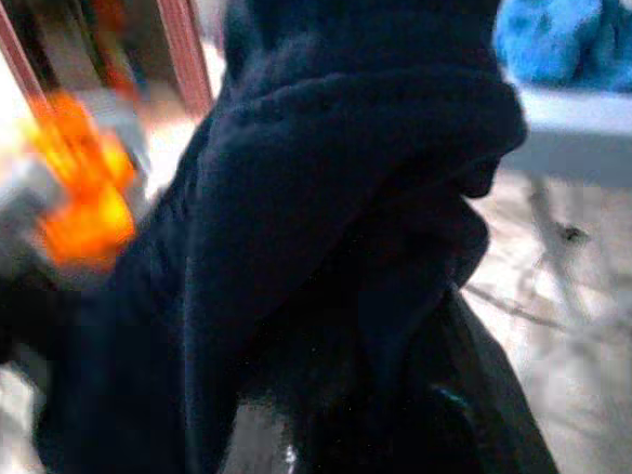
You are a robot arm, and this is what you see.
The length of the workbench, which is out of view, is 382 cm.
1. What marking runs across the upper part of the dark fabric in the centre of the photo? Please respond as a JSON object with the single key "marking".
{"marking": "stitched seam"}
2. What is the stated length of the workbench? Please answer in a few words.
382 cm
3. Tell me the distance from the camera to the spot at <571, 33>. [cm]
38.0 cm
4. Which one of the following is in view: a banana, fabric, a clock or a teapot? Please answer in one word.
Fabric
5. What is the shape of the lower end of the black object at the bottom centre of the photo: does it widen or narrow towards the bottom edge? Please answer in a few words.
It widens towards the bottom.
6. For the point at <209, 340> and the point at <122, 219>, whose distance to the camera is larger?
the point at <122, 219>
